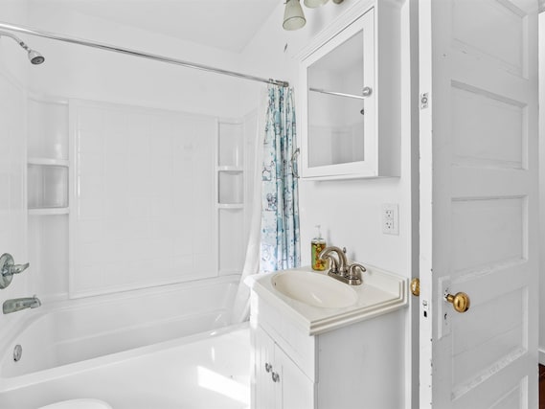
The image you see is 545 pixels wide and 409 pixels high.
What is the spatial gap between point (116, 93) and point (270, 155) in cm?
145

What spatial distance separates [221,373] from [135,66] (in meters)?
2.32

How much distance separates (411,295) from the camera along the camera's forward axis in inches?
40.8

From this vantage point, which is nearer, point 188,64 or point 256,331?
point 256,331

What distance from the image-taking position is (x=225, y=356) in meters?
1.42

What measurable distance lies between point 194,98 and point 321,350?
228 centimetres

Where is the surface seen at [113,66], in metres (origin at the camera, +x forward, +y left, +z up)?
(2.11, 1.27, 1.10)

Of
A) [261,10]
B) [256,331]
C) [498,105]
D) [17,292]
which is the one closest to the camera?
[498,105]

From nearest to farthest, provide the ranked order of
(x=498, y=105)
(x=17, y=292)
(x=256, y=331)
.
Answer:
(x=498, y=105) → (x=256, y=331) → (x=17, y=292)

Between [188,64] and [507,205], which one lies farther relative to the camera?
[188,64]

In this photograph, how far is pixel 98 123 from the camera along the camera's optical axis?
2019mm

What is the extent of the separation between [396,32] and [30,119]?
226 cm

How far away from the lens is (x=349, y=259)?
4.33ft

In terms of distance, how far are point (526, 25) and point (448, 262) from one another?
99 centimetres

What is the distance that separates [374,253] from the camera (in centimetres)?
119

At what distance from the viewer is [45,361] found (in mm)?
1654

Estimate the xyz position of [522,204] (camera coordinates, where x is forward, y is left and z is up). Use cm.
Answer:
(108, -95, 0)

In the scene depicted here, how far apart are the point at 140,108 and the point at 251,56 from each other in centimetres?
105

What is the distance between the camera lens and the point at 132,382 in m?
1.24

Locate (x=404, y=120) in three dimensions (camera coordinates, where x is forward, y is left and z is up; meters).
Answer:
(1.06, -0.50, 0.32)

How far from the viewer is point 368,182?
1215mm

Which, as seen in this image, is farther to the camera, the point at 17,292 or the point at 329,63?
the point at 17,292

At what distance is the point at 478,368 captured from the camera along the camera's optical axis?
0.95 metres
